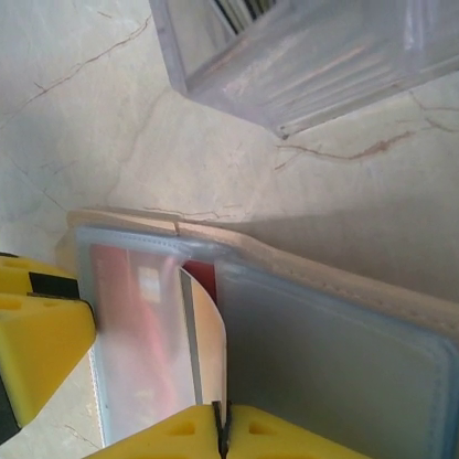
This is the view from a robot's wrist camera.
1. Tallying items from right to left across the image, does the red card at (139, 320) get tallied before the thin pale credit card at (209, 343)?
No
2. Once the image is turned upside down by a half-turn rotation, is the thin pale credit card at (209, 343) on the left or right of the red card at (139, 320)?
Left
